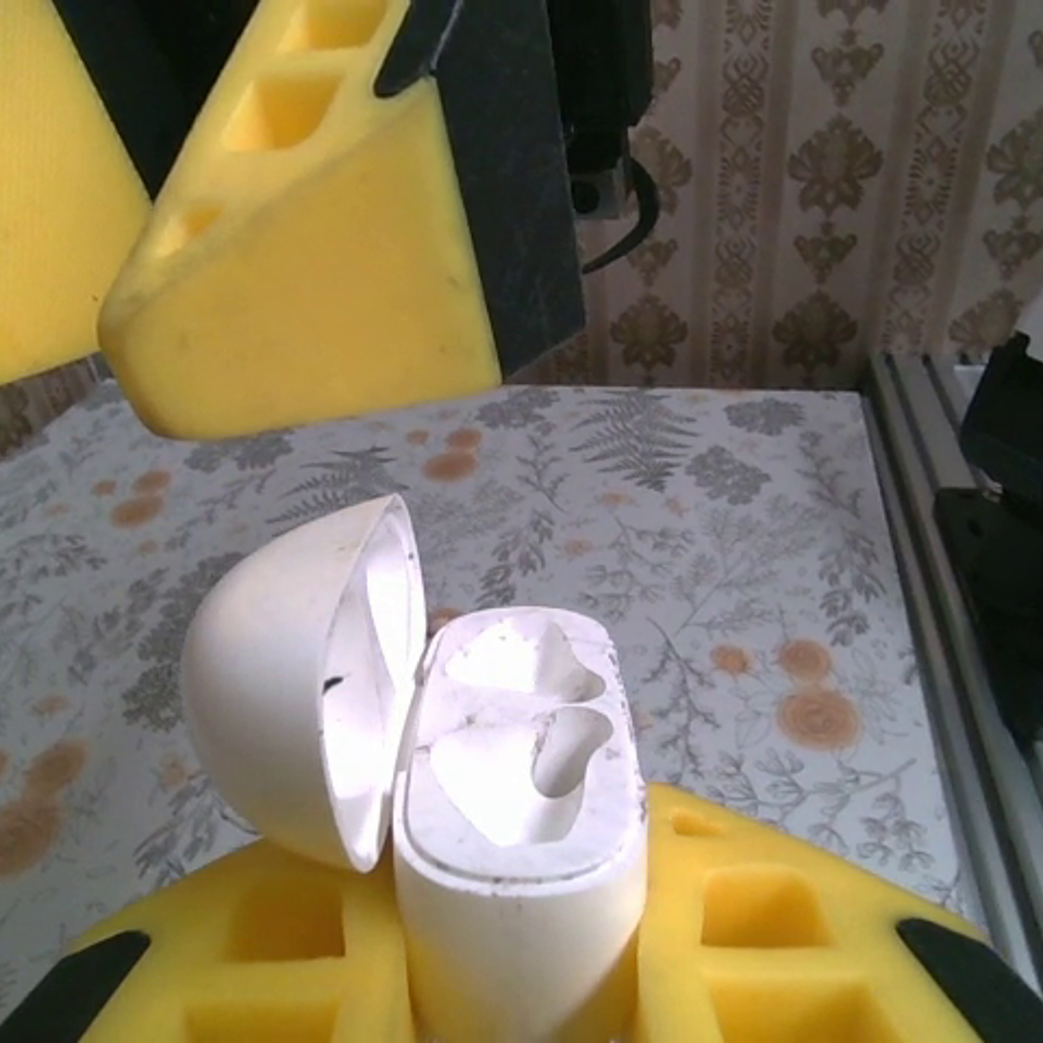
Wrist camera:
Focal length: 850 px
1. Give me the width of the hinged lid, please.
2.1 centimetres.
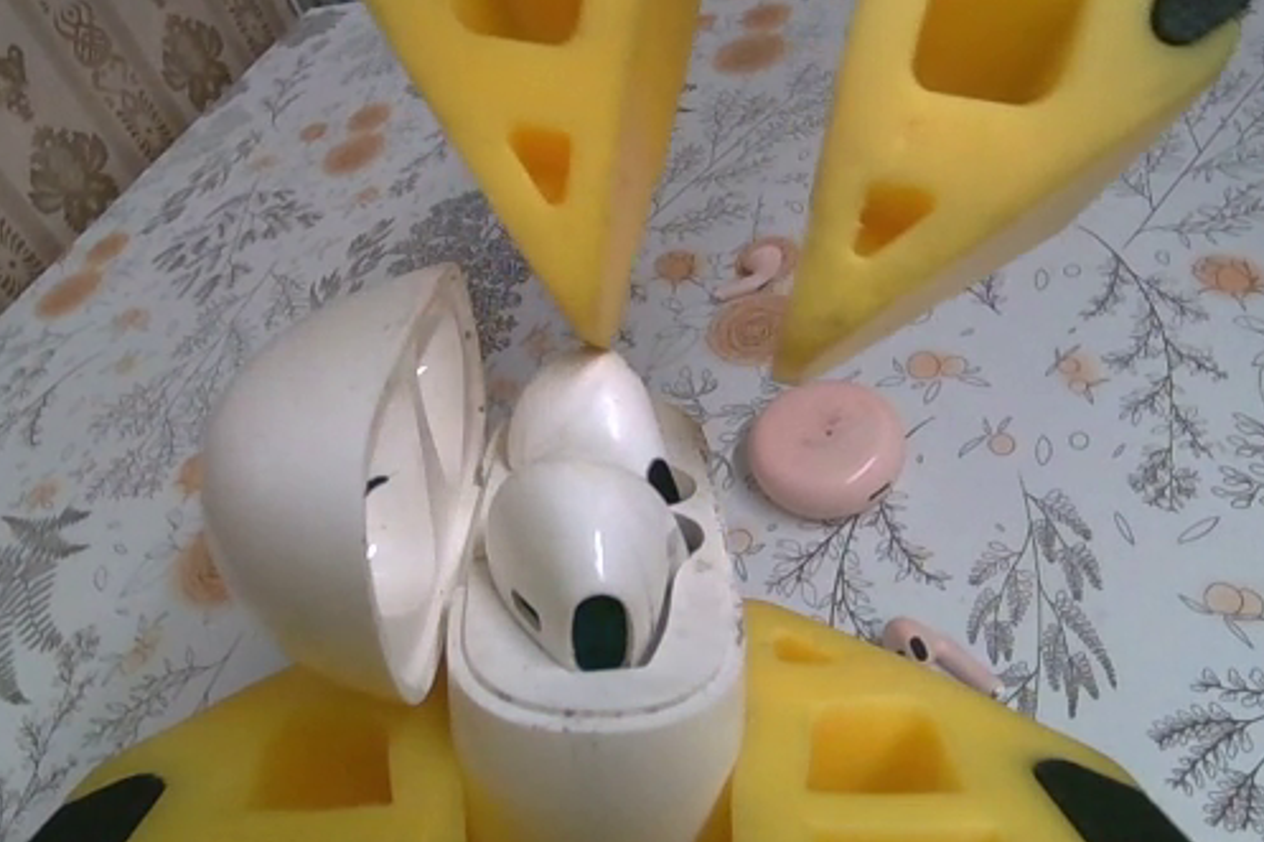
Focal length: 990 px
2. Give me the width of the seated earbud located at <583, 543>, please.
1.3 centimetres.
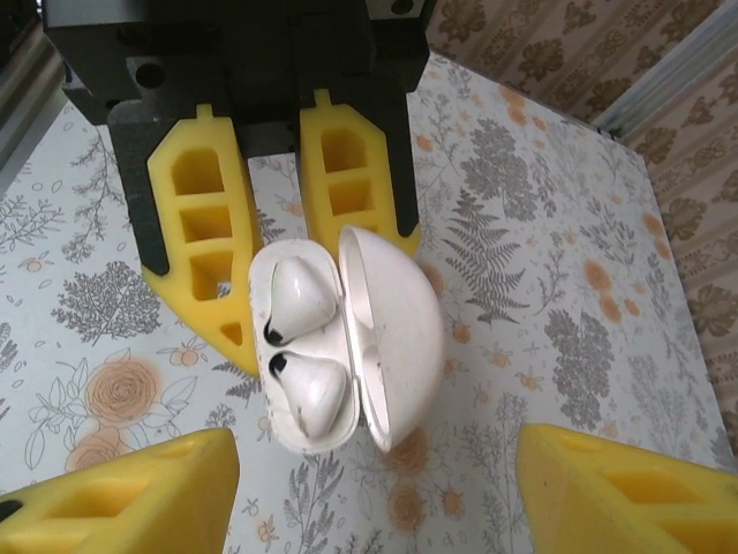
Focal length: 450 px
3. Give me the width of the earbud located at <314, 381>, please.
1.3 centimetres.
